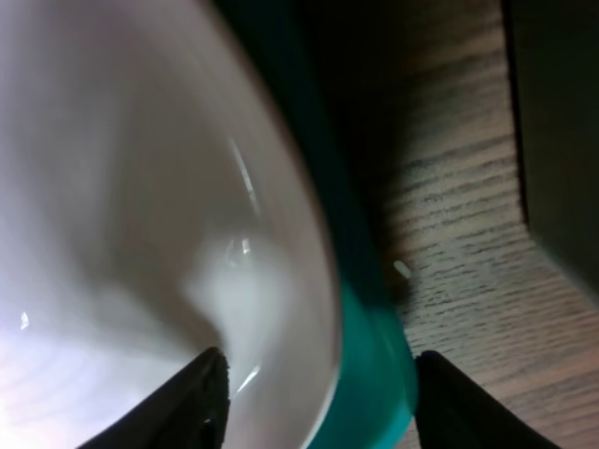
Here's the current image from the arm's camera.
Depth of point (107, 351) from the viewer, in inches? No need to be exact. 4in
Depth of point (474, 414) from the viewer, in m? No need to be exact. 0.06m
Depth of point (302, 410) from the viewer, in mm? 91mm
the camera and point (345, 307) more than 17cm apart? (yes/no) no
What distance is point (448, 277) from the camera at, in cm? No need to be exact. 9cm
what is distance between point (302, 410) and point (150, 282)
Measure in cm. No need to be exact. 4cm
